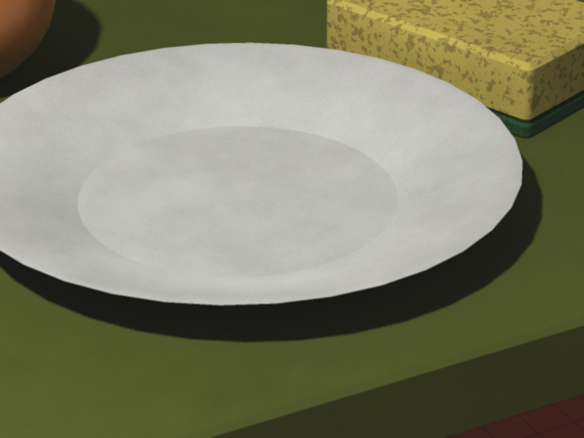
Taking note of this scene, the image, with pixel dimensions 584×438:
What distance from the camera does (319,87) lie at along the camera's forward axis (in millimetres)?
762

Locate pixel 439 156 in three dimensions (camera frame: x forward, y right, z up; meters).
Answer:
(0.715, 0.051, 0.022)

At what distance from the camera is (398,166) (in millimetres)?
721

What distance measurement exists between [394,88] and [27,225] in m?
0.16

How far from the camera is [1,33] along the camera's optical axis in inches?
29.74

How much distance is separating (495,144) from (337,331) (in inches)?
4.31

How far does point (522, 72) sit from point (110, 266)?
0.18m

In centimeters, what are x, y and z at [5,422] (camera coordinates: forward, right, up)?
(59.3, -8.2, -5.8)

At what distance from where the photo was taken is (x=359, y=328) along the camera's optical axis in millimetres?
637

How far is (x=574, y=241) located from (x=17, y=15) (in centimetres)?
22.3

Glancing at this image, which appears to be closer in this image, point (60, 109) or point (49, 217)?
point (49, 217)

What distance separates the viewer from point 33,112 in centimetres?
73.6

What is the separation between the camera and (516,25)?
769mm

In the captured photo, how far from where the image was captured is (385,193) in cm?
70.6

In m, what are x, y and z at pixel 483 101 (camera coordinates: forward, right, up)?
(0.757, 0.070, 0.043)

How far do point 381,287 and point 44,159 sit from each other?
135 millimetres

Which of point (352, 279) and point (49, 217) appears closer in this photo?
point (352, 279)

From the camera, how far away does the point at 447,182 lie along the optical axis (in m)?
0.70

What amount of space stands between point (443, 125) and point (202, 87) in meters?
0.09

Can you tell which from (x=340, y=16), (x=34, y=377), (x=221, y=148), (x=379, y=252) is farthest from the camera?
(x=340, y=16)

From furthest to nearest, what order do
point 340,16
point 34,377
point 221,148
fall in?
1. point 340,16
2. point 221,148
3. point 34,377

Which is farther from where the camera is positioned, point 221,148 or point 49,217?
point 221,148

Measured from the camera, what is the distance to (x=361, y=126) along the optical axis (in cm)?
74.3
